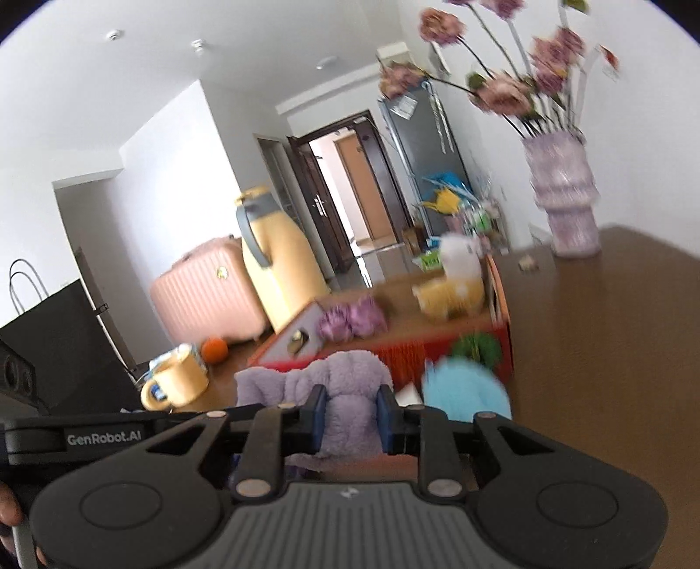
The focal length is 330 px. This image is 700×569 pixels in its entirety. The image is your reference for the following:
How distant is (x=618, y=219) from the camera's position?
0.573 m

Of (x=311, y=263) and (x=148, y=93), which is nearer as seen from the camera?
(x=311, y=263)

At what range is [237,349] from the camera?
2.419 feet

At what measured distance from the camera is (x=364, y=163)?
15.259 feet

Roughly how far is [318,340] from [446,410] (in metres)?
0.350

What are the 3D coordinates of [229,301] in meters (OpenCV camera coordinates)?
(-0.275, -0.029, 0.706)

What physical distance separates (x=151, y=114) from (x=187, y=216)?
4.199 ft

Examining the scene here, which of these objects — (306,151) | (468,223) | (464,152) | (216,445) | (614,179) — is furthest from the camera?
(306,151)

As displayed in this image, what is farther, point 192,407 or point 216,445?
point 192,407

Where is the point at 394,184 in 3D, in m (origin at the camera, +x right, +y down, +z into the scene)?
(0.633, -1.880, 4.465)

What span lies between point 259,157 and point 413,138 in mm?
1709

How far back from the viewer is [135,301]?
348.5 centimetres

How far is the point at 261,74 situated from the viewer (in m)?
2.815

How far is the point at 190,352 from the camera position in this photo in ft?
1.920

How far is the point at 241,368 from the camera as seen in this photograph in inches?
24.55

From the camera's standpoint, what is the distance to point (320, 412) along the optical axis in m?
0.119

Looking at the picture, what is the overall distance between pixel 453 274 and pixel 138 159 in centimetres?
376.6
